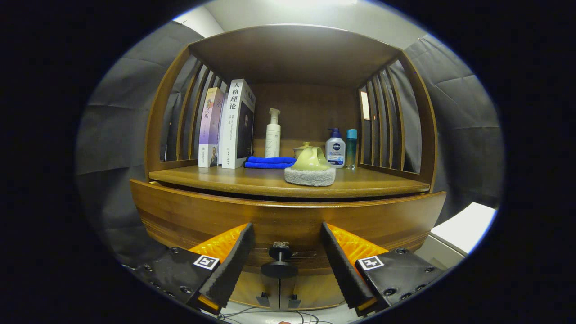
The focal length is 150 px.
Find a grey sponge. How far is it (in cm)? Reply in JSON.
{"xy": [299, 177], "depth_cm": 20.1}
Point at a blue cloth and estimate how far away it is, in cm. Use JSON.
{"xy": [254, 160], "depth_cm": 36.6}
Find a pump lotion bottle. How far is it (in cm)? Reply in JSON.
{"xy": [272, 128], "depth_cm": 41.7}
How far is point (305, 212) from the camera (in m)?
0.141
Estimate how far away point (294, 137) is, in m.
0.523
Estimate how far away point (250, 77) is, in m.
0.433
